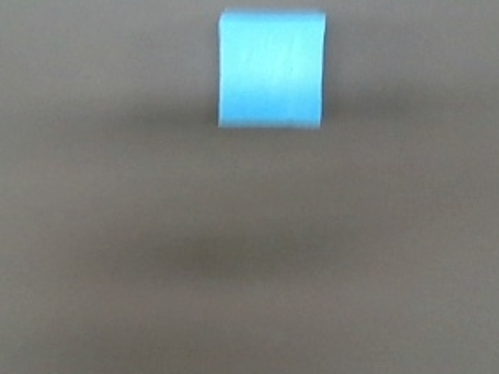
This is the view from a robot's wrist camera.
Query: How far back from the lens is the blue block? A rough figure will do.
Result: about 398 mm
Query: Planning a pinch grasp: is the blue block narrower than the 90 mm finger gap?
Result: yep
